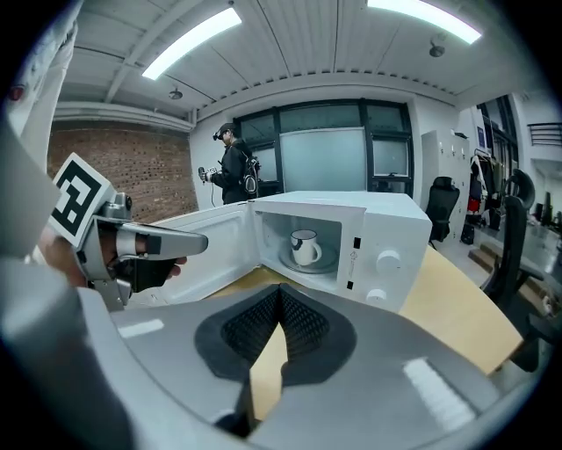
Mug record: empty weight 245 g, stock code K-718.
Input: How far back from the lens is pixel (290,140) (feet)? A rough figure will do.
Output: 8
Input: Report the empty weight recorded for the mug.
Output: 245 g
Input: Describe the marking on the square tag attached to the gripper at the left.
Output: It has a blocky black-and-white pattern, like a fiducial marker.
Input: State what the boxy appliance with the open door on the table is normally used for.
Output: It is a microwave, normally used for heating food and drinks.
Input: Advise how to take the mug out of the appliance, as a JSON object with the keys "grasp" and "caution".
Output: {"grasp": "hold it by the handle or around the body", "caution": "keep it upright and avoid hitting the door or the sides of the opening"}
